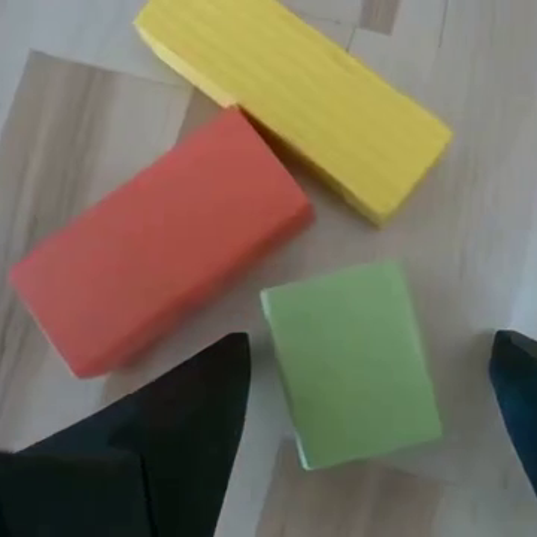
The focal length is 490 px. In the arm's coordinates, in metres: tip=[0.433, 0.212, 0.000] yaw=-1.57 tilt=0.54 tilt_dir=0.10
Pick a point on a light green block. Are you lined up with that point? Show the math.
Light green block: pixel (352, 363)
Going straight down, the gripper lands at: (373, 354)
Error right in the picture ~ -0.004 m
Error up in the picture ~ -0.001 m
Picture right, in the arm's axes = (cos(yaw), sin(yaw)) = (cos(-1.57), sin(-1.57)) = (0.001, -1.000)
Picture up, in the arm's axes = (-sin(yaw), cos(yaw)) = (1.000, 0.001)
Move = error right * picture right + error up * picture up = -0.004 * (0.001, -1.000) + (-0.001) * (1.000, 0.001) = (-0.001, 0.004) m
Target = tip + move = (0.433, 0.212) + (-0.001, 0.004) = (0.432, 0.216) m
Length of the move = sqrt((-0.001)**2 + 0.004**2) = 0.004 m
Lined up (within 0.02 m)? 0.004 < 0.02, so yes
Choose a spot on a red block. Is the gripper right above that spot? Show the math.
Red block: pixel (158, 237)
Going straight down, the gripper lands at: (373, 354)
Error right in the picture ~ -0.044 m
Error up in the picture ~ 0.024 m
Picture right, in the arm's axes = (cos(yaw), sin(yaw)) = (cos(-1.57), sin(-1.57)) = (0.001, -1.000)
Picture up, in the arm's axes = (-sin(yaw), cos(yaw)) = (1.000, 0.001)
Move = error right * picture right + error up * picture up = -0.044 * (0.001, -1.000) + 0.024 * (1.000, 0.001) = (0.024, 0.044) m
Target = tip + move = (0.433, 0.212) + (0.024, 0.044) = (0.457, 0.256) m
Length of the move = sqrt(0.024**2 + 0.044**2) = 0.050 m
Lined up (within 0.02 m)? 0.050 >= 0.02, so no
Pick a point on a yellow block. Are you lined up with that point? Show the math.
Yellow block: pixel (293, 97)
Going straight down, the gripper lands at: (373, 354)
Error right in the picture ~ -0.016 m
Error up in the picture ~ 0.054 m
Picture right, in the arm's axes = (cos(yaw), sin(yaw)) = (cos(-1.57), sin(-1.57)) = (0.001, -1.000)
Picture up, in the arm's axes = (-sin(yaw), cos(yaw)) = (1.000, 0.001)
Move = error right * picture right + error up * picture up = -0.016 * (0.001, -1.000) + 0.054 * (1.000, 0.001) = (0.054, 0.016) m
Target = tip + move = (0.433, 0.212) + (0.054, 0.016) = (0.487, 0.228) m
Length of the move = sqrt(0.054**2 + 0.016**2) = 0.056 m
Lined up (within 0.02 m)? 0.056 >= 0.02, so no
